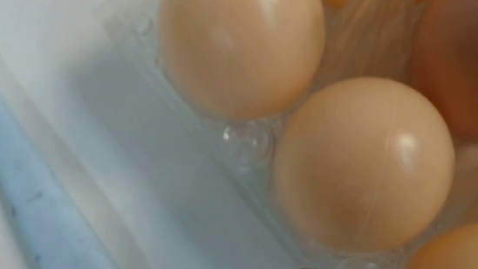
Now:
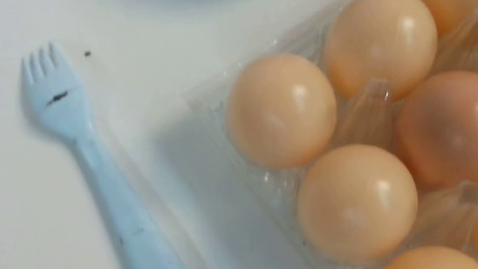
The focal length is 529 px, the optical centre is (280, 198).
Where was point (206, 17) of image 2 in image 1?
out of view
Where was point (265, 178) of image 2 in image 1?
[225, 135]
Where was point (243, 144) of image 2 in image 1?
[186, 84]
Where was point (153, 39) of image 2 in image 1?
out of view
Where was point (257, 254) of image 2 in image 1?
[215, 233]
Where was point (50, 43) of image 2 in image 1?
out of view
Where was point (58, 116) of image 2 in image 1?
out of view
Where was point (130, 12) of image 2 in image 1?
out of view
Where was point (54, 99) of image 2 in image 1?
out of view
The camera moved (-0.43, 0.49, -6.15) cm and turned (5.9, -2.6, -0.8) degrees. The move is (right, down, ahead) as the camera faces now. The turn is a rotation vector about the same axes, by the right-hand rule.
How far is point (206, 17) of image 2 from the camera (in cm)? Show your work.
Same point in image 1: out of view, so can't triangulate
Estimated depth ≈ 28.4 cm
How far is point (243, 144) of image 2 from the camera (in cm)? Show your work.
Same point in image 1: (186, 84)
Lens distortion: small
Corrected for the turn = (186, 84) rotated by (-5.9, 2.6, 0.8) degrees = (213, 139)
Disparity in x = 213 - 243 = -30 px
Pixels from centre = 213 - 280 = -67 px
Depth = (focal length · move right - pixels from centre · move ahead) / disparity = (529 · (-0.43) - (-67) · (-6.15)) / (-30) = (-227.47 - 412.05) / (-30) = -639.52 / (-30) = 21.3 cm
